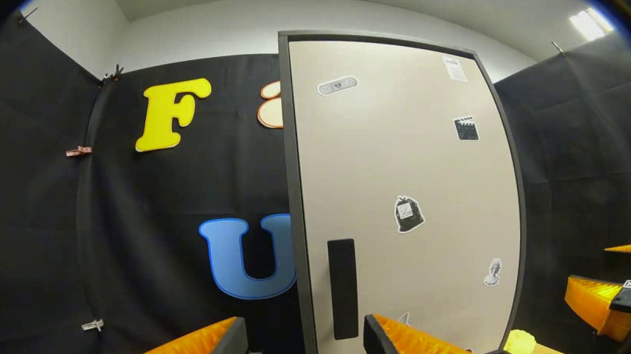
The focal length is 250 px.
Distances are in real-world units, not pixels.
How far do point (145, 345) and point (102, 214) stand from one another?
1.929ft

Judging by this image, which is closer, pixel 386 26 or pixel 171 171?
pixel 171 171

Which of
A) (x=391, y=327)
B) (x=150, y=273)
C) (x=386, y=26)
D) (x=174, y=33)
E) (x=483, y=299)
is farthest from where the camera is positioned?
(x=386, y=26)

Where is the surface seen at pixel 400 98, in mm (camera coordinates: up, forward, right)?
(133, 337, 124)

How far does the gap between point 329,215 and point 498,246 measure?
10.99 inches

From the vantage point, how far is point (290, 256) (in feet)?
2.365

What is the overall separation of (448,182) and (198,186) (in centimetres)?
69.7

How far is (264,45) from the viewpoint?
2.989ft

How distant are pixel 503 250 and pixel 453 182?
0.529 ft

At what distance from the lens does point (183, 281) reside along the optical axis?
65.8cm

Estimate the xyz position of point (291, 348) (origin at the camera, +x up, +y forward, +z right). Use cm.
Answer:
(-65.7, 65.4, -7.4)

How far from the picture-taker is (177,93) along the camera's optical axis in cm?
79.2

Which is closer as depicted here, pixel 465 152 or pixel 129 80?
pixel 465 152

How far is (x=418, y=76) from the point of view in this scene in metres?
0.347

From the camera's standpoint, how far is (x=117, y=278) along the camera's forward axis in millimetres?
595

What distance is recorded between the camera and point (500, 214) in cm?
31.0

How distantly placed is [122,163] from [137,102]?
11.14 inches

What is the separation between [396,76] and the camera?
345 mm

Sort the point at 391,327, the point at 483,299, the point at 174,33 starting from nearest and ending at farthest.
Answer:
the point at 391,327 → the point at 483,299 → the point at 174,33

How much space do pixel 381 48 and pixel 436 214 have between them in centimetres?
31.0

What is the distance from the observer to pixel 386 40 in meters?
0.368

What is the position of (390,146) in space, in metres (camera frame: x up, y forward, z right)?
(0.048, 0.320, 0.099)
